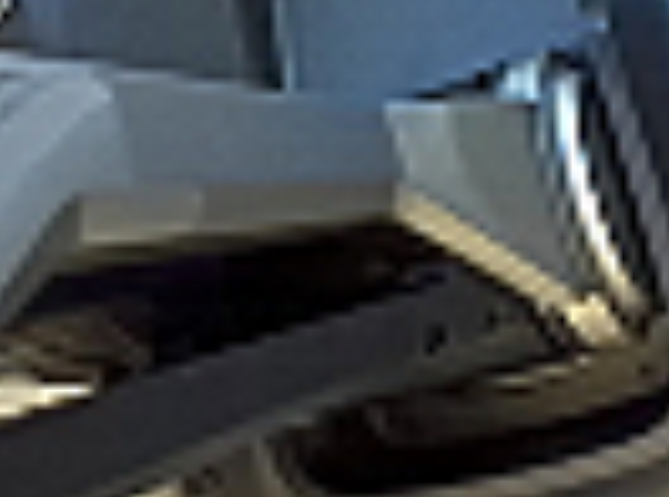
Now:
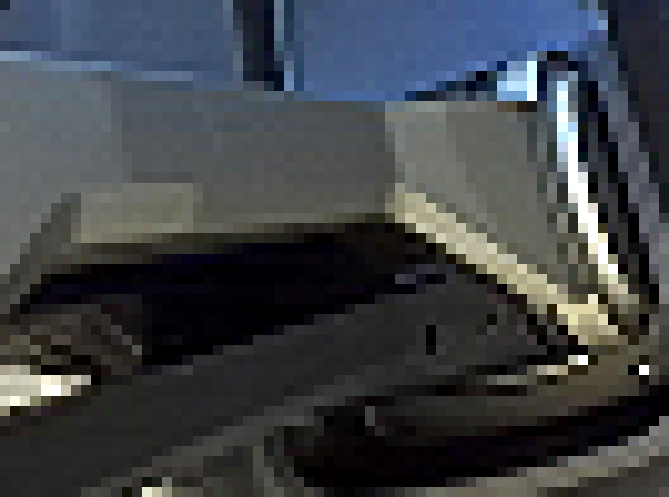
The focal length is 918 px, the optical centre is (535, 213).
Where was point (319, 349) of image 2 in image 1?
on the gripper
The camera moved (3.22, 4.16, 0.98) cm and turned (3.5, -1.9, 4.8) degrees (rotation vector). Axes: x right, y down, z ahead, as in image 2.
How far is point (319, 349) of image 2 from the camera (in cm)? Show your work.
Match in image 1: it moves with the camera, so can't triangulate
Depth ≈ 22.8 cm
